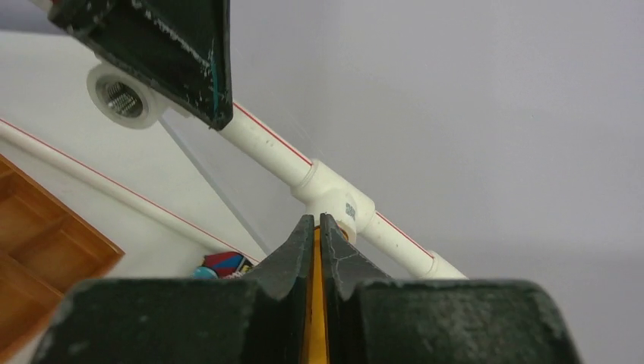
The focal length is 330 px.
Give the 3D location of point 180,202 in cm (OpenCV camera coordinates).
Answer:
(-26.6, 3.6, 62.1)

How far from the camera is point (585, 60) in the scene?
430 millimetres

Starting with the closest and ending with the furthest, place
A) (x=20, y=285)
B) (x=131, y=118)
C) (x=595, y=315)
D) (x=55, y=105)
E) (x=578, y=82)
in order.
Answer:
(x=131, y=118) → (x=20, y=285) → (x=578, y=82) → (x=595, y=315) → (x=55, y=105)

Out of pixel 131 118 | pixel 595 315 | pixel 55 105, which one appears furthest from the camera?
pixel 55 105

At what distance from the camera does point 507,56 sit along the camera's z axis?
46.2cm

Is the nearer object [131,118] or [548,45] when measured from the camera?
[131,118]

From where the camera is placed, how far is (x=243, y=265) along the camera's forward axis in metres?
0.574

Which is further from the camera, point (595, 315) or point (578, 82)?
point (595, 315)

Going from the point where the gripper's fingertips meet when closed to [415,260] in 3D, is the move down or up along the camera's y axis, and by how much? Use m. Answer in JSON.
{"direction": "down", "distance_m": 0.050}

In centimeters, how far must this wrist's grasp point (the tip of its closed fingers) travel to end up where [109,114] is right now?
12.8

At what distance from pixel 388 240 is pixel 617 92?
40.6 centimetres

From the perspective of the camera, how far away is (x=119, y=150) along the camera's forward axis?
0.591 meters

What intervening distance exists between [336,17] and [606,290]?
0.598 meters

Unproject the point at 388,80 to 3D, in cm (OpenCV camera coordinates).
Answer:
(11.0, -16.8, 53.2)

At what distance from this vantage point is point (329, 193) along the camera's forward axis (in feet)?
0.762

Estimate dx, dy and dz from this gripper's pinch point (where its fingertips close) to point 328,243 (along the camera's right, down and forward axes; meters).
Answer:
(0.004, 0.002, -0.046)

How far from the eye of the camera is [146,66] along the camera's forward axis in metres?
0.139

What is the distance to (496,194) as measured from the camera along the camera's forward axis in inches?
20.48

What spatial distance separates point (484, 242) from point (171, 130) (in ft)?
2.183

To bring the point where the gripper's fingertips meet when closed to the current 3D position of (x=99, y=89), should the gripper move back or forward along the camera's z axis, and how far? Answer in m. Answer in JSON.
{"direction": "forward", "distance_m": 0.019}

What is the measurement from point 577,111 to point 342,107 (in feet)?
1.120

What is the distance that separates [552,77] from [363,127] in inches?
10.97

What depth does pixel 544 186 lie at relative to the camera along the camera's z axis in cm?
49.1

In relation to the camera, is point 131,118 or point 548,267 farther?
point 548,267

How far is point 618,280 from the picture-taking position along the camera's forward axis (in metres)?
0.487

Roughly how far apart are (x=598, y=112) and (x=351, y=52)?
0.360 m

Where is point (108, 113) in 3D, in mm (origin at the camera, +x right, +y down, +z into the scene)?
(-115, -38, 176)
